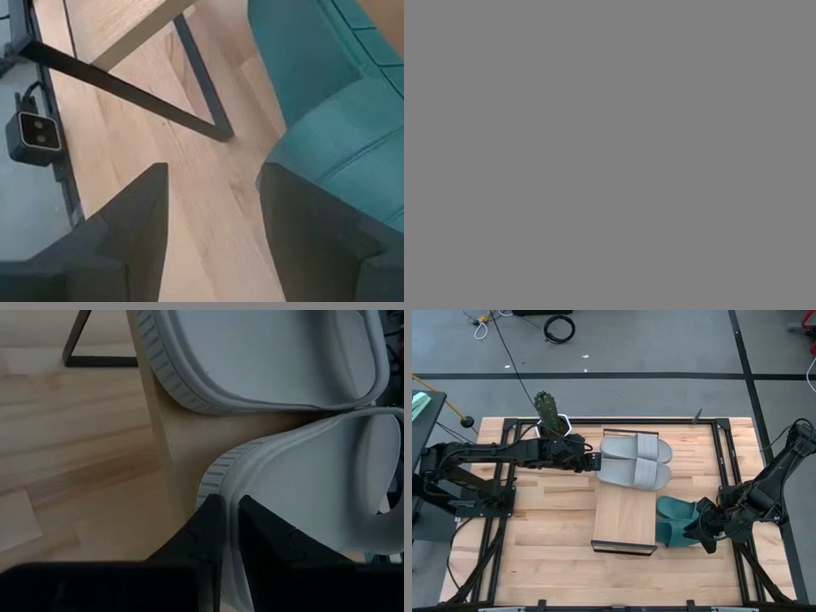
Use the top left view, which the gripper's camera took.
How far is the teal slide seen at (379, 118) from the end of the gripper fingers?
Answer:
7.8 cm
